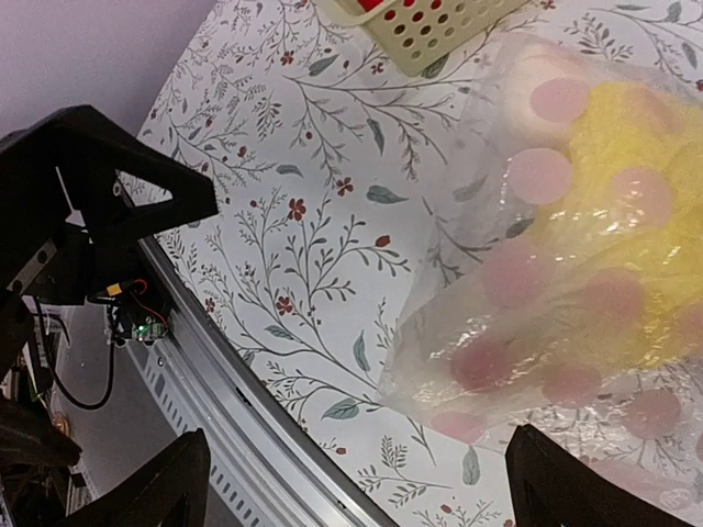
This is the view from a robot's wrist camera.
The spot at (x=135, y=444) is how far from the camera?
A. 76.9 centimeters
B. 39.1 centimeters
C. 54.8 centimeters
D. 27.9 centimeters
B.

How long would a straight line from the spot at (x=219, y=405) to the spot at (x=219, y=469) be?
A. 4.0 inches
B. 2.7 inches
B.

